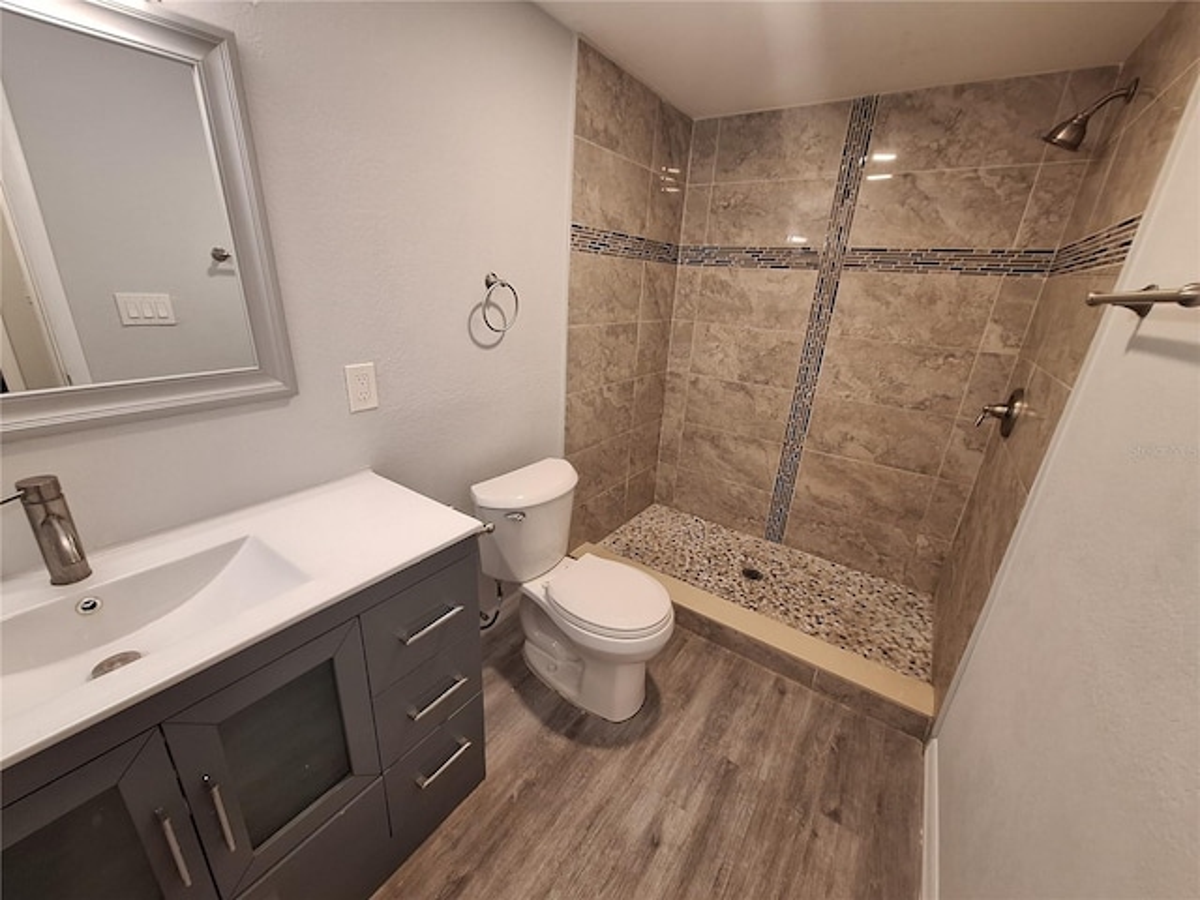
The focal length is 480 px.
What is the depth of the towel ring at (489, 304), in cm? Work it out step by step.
Endpoints: (504, 278), (494, 334)
Physical size ≈ 18.6 cm
Size in the image = √((504 − 494)² + (334 − 278)²) = 57 px
Depth = focal length × physical size / size in the image = 480 × 18.6 / 57 = 156.6 cm
